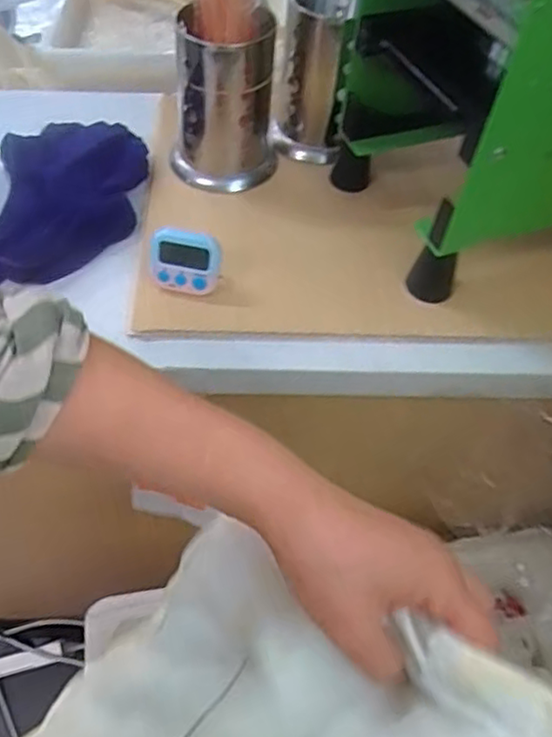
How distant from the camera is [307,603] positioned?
332mm

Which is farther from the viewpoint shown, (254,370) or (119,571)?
(119,571)

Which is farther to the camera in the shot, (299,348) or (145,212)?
(145,212)

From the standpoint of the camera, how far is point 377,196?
72.9 cm

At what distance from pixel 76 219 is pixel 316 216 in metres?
0.254

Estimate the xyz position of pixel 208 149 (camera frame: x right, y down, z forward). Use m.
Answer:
(-0.074, -0.242, 0.698)

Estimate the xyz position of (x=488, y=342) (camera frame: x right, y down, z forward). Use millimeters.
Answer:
(189, -25, 599)

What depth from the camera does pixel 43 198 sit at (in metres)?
0.647

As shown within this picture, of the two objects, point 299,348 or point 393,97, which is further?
point 393,97

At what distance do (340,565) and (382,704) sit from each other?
0.299ft

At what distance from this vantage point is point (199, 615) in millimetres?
415

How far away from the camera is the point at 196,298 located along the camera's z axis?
60.0 centimetres

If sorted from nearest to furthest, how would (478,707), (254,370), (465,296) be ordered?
(478,707)
(254,370)
(465,296)

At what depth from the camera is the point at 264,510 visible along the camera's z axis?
32.8 cm

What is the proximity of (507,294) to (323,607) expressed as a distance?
1.476 ft

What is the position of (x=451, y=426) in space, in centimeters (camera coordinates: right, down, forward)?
(17.6, 5.6, 68.5)

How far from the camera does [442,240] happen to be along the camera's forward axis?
1.855 ft

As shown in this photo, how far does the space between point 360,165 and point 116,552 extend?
706 millimetres

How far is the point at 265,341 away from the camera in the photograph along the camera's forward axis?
0.591 meters

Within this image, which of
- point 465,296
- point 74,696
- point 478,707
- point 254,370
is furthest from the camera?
point 465,296

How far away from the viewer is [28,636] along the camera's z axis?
1.194 meters

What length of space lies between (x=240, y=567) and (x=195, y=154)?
0.470 meters

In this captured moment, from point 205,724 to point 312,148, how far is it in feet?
1.934
